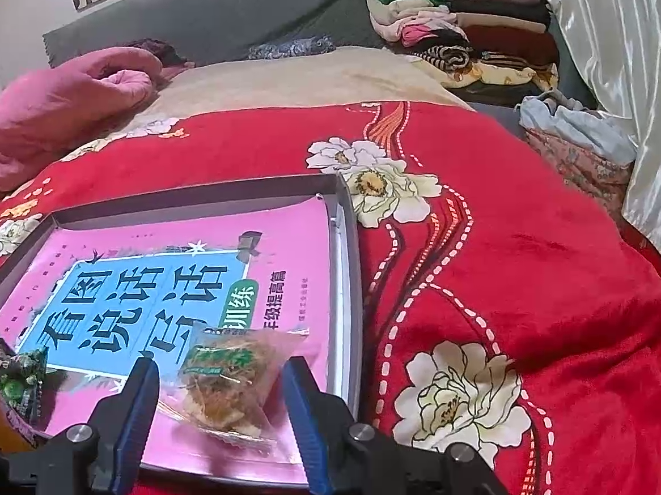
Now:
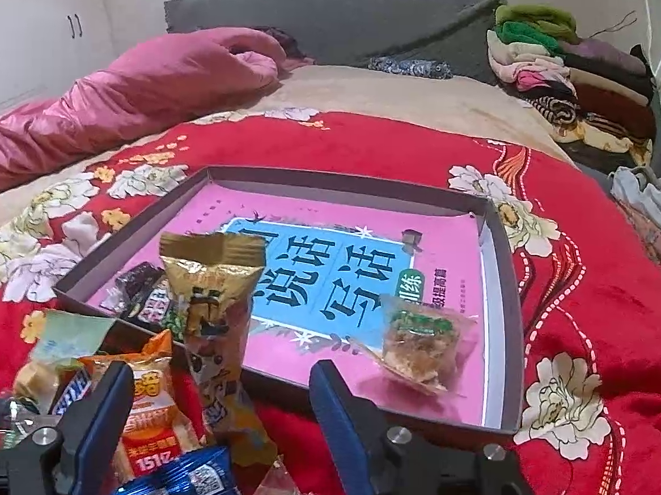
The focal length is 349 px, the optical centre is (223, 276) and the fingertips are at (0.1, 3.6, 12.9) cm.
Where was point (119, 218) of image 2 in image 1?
out of view
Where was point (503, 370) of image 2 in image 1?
[348, 384]
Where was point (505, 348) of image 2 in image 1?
[350, 355]
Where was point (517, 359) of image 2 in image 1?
[356, 370]
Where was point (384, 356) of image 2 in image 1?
[186, 400]
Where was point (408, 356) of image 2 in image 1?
[201, 401]
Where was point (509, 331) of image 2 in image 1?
[351, 334]
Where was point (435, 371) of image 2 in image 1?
[240, 412]
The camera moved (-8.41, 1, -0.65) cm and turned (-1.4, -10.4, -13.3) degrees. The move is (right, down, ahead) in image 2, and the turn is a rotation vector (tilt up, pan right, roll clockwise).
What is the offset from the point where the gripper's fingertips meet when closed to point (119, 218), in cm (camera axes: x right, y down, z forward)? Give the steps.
Same point in image 1: out of view, so can't triangulate
Depth by eye ≈ 33.3 cm
Right of the camera ≈ -10.4 cm
Down from the camera ≈ -5.8 cm
From the fingertips = (right, down, depth) - fingertips = (-10.4, -5.8, 33.3) - (0.1, 3.6, 12.9) = (-10.5, -9.4, 20.4) cm
If I closed now, would that point be between the fingertips? no
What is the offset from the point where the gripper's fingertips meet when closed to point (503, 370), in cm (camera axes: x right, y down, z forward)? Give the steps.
Same point in image 1: (348, 384)
Lens distortion: too large to triangulate
Depth by eye ≈ 13.7 cm
Right of the camera ≈ 15.0 cm
Down from the camera ≈ 5.1 cm
From the fingertips = (right, down, depth) - fingertips = (15.0, 5.1, 13.7) - (0.1, 3.6, 12.9) = (14.9, 1.5, 0.8) cm
If I closed now, would that point be between the fingertips? no
